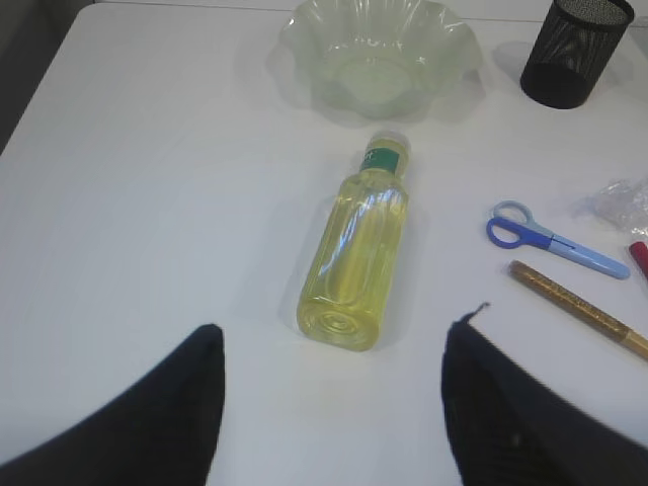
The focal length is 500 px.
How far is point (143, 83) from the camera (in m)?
0.565
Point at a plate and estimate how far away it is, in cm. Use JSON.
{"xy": [377, 56], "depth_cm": 61.4}
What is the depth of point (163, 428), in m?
0.080
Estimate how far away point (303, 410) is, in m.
0.350
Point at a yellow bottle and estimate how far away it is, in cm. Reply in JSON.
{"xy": [360, 249], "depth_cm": 36.9}
